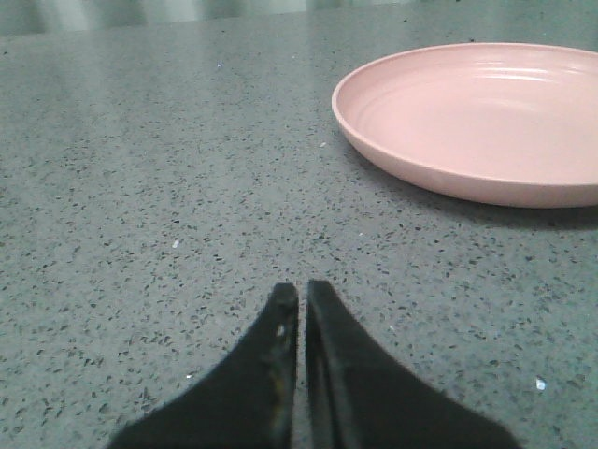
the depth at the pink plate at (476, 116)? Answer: about 30.6 centimetres
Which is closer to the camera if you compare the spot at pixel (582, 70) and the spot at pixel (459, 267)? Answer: the spot at pixel (459, 267)
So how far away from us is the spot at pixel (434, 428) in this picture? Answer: about 5.4 centimetres
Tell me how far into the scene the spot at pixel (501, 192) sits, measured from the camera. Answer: about 20.1 centimetres
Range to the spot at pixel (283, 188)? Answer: about 25.5 centimetres
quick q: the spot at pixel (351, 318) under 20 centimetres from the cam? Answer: yes
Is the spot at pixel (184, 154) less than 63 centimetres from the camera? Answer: yes
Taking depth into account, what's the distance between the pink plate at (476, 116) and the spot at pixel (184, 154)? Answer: about 19.3 centimetres
